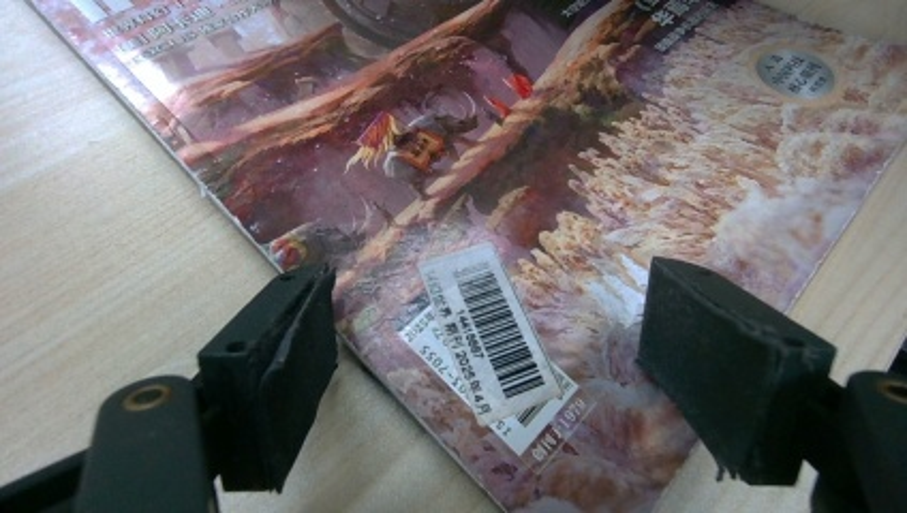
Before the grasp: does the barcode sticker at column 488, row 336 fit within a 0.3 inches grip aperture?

No

